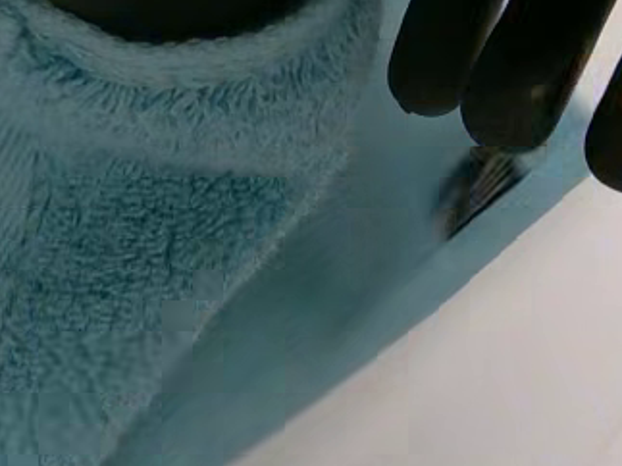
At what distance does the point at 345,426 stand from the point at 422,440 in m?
0.030

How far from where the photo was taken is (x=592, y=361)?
295 millimetres

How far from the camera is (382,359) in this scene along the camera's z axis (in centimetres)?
24.7

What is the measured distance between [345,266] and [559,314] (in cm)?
10.0

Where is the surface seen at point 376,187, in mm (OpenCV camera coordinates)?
(22, -15, 252)

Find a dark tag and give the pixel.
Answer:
(476, 187)

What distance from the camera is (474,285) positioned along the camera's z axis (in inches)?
10.62

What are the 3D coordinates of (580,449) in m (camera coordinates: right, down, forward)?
(0.102, 0.082, 0.284)

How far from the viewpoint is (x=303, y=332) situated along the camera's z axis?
0.231m

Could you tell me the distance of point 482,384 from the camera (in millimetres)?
266

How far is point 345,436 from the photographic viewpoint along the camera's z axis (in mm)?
235

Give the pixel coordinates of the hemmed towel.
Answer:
(83,295)

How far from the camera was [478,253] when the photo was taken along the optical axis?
272 millimetres

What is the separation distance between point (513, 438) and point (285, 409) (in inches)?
3.64

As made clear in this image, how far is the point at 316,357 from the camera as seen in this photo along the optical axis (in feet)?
0.763
